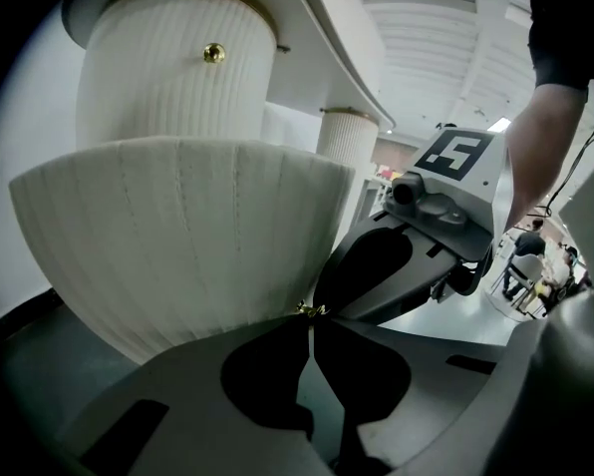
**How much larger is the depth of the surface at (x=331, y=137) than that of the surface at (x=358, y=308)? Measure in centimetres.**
From the viewpoint, the surface at (x=331, y=137) is farther than the surface at (x=358, y=308) by approximately 56.0 cm.

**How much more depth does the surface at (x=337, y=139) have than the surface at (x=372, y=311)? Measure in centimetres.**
The range offset of the surface at (x=337, y=139) beyond the surface at (x=372, y=311) is 55.7 cm.

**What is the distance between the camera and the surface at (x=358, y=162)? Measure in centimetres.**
Seen from the camera, the surface at (x=358, y=162) lies at a depth of 70.2 cm.

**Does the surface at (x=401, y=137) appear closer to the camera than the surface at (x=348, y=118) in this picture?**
Nope

